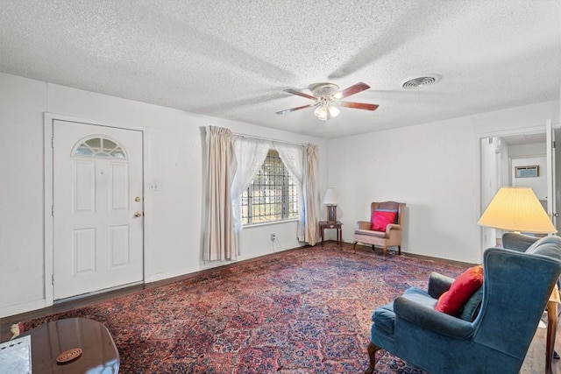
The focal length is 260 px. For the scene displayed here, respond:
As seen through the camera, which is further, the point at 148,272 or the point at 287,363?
the point at 148,272

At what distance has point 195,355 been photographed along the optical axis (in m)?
1.99

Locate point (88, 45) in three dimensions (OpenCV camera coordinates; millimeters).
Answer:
(-1530, -1135, 2113)

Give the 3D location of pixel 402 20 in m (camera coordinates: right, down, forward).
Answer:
(0.83, -1.13, 1.80)

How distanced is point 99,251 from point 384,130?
5.08 m

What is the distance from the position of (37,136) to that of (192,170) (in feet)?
5.76

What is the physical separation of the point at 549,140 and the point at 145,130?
199 inches

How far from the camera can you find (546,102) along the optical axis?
3.58 meters

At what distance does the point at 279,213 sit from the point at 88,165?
131 inches

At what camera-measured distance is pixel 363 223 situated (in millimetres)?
5055

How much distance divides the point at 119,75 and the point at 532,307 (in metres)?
3.59

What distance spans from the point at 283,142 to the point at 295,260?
2.28 metres

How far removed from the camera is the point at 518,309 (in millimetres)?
1251

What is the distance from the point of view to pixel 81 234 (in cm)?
309

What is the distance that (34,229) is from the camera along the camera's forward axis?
2.79m

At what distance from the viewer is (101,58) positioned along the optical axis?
7.64ft

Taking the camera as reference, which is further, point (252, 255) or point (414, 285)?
point (252, 255)

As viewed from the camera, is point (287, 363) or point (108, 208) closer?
point (287, 363)

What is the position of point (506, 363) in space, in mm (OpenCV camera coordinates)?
(1099, 858, 1288)

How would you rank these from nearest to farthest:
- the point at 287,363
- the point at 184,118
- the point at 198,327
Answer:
the point at 287,363 < the point at 198,327 < the point at 184,118

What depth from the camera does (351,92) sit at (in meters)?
2.49

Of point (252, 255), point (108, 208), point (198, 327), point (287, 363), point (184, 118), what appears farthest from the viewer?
point (252, 255)

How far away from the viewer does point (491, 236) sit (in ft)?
16.3
